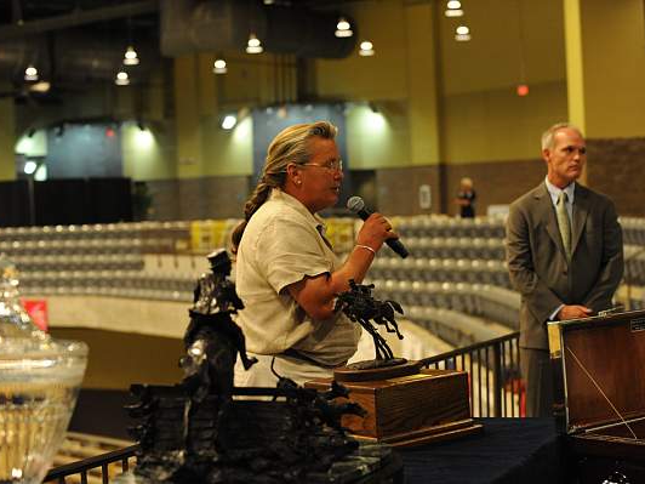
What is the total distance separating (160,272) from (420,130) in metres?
8.05

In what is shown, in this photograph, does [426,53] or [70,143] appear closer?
[426,53]

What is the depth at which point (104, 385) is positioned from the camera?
1961cm

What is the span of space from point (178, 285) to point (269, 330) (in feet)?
43.3

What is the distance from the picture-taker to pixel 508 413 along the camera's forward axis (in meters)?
7.09

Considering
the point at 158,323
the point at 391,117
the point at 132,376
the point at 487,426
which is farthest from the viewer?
the point at 391,117

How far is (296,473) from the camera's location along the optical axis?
181cm

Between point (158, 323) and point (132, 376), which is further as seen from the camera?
point (132, 376)

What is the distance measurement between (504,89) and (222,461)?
20508 millimetres

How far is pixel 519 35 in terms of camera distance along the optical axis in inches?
841

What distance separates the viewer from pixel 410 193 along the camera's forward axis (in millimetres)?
22940

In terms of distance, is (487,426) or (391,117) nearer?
(487,426)

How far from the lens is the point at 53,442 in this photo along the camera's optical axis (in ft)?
5.41

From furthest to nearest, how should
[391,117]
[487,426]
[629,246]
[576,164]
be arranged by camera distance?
[391,117] > [629,246] > [576,164] > [487,426]

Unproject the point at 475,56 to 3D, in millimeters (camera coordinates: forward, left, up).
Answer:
(22108, -2819, 3410)

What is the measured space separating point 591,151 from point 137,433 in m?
12.4

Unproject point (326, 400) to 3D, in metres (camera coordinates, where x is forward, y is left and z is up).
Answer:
(1.95, -0.01, -0.26)

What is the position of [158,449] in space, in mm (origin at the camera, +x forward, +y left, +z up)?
(1914, 262, -331)

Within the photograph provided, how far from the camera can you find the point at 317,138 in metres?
2.84

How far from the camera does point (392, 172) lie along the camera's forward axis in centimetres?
2330

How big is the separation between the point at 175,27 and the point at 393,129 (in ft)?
17.7

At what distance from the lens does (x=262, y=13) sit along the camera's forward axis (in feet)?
66.8

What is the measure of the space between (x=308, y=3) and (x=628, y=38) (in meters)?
10.7
